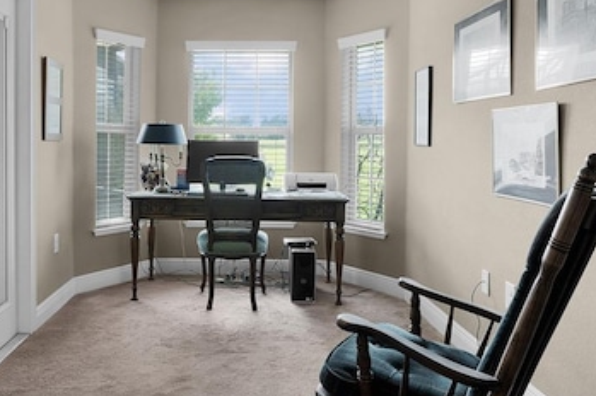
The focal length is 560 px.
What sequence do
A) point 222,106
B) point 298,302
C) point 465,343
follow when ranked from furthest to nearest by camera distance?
1. point 222,106
2. point 298,302
3. point 465,343

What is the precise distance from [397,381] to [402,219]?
2851 millimetres

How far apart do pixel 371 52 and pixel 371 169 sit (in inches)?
39.3

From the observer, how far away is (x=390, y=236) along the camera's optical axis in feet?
15.4

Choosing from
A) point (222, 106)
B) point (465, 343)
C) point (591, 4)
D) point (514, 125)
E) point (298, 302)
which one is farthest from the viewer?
point (222, 106)

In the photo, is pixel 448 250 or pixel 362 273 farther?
pixel 362 273

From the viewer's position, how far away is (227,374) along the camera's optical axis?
9.51 feet

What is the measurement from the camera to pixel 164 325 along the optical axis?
3.62 metres

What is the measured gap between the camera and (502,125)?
113 inches

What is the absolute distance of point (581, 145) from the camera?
2295 mm

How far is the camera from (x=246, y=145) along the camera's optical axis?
469 centimetres

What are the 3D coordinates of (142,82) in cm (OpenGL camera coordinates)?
(-137, 102, -476)

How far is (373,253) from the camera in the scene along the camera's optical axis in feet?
15.9

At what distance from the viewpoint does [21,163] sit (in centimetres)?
325

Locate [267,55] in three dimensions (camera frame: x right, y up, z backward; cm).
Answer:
(-29, 132, -508)

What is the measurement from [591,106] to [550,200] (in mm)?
443

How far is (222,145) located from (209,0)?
1.39 meters

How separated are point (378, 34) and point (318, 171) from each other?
1336 mm

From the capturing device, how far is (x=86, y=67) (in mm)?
4194

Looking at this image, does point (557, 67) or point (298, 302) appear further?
point (298, 302)

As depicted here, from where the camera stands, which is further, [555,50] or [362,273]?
[362,273]

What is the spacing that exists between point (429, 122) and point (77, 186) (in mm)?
2675

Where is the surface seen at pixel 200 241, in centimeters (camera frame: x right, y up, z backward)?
(-73, -32, -415)
